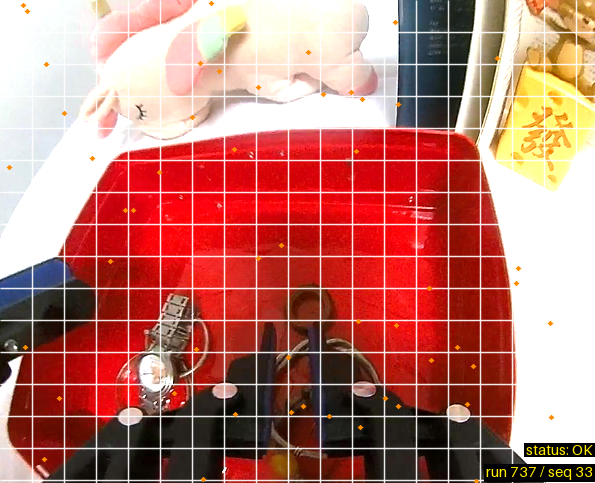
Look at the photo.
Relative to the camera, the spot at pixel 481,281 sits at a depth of 12 centimeters.
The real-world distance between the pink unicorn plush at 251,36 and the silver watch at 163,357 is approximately 25 centimeters.
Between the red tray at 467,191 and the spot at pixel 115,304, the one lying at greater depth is the spot at pixel 115,304.
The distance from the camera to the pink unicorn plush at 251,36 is 21 centimeters.
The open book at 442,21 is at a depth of 15 centimeters.
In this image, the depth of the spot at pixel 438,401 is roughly 14 centimeters.
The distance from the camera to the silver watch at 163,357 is 16 centimeters.
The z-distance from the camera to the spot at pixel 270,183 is 21 centimeters.
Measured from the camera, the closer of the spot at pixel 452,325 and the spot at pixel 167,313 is the spot at pixel 452,325.
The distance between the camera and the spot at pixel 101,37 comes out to 20 centimeters.
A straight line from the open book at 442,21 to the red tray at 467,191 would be 12 centimeters long.
